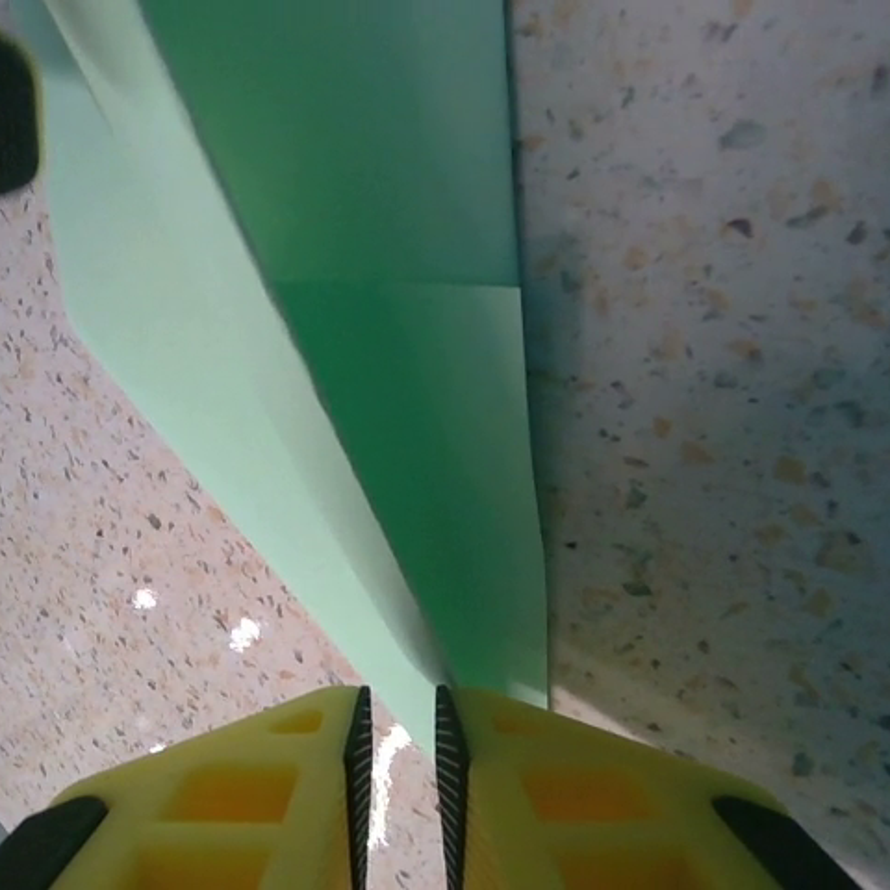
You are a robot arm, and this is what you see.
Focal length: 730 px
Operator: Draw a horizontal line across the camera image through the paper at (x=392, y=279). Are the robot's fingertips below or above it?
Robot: Below.
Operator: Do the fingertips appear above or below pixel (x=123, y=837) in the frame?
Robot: Above.
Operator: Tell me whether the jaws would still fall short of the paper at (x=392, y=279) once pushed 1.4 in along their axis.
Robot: No.
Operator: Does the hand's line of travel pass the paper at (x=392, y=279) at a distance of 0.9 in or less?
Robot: No.
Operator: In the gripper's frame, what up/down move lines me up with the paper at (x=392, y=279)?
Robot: Up 2.1 in.
